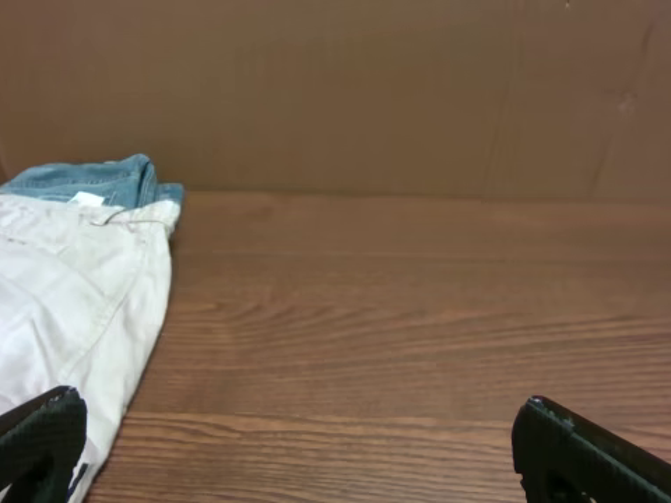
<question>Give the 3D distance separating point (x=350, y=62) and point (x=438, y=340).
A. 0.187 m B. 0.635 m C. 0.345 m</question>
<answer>C.</answer>
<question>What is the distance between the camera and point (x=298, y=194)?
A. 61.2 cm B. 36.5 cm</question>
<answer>A.</answer>
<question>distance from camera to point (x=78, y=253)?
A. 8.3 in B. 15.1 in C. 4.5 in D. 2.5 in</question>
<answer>B.</answer>
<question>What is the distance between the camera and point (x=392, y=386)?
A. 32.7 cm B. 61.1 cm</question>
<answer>A.</answer>
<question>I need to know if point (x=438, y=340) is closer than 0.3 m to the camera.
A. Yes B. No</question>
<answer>B.</answer>
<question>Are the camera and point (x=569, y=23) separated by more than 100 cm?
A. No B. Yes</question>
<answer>A.</answer>
